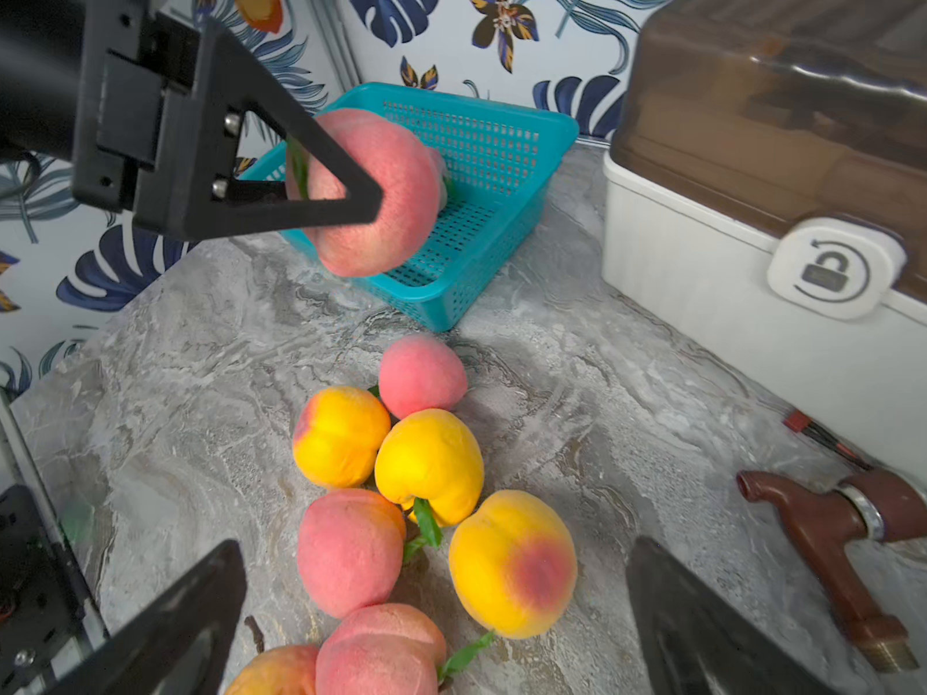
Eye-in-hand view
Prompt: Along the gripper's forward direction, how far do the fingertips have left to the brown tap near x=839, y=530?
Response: Looking down the gripper's axis, the fingertips are behind the brown tap near x=839, y=530 by 10.5 cm.

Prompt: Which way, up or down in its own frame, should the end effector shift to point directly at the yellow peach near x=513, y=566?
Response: For pointing at the yellow peach near x=513, y=566, the required vertical shift in gripper coordinates is down.

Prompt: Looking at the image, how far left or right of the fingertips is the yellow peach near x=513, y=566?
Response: Seen from the wrist camera, the yellow peach near x=513, y=566 is offset from the fingertips by 4.1 cm right.

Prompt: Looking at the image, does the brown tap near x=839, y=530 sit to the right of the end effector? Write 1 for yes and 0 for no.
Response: 1

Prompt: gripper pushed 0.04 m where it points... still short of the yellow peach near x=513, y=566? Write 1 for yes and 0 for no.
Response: 1

